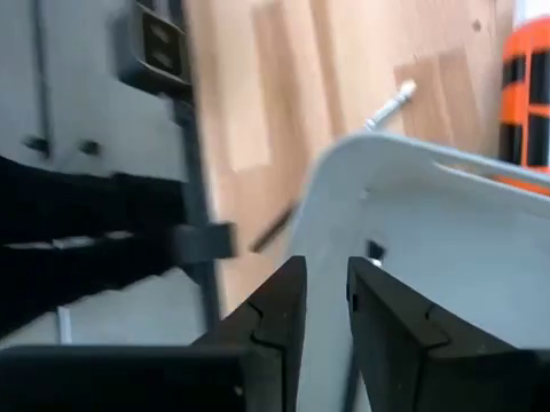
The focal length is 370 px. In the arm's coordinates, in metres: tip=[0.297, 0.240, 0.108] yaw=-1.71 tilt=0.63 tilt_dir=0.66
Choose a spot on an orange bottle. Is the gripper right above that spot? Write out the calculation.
Orange bottle: pixel (545, 93)
Going straight down, the gripper lands at: (403, 253)
Offset right in the picture ≈ 0.066 m
Offset up in the picture ≈ 0.071 m
Picture right, in the arm's axes = (cos(yaw), sin(yaw)) = (cos(-1.71), sin(-1.71)) = (-0.139, -0.990)
Picture up, in the arm's axes = (-sin(yaw), cos(yaw)) = (0.990, -0.139)
Move = offset right × picture right + offset up × picture up = 0.066 × (-0.139, -0.990) + 0.071 × (0.990, -0.139) = (0.061, -0.075) m
New position = tip + move = (0.297, 0.240) + (0.061, -0.075) = (0.358, 0.165) m
Length of the move = √(0.061² + (-0.075)²) = 0.097 m
Lined up (within 0.02 m)? 0.097 ≥ 0.02, so no
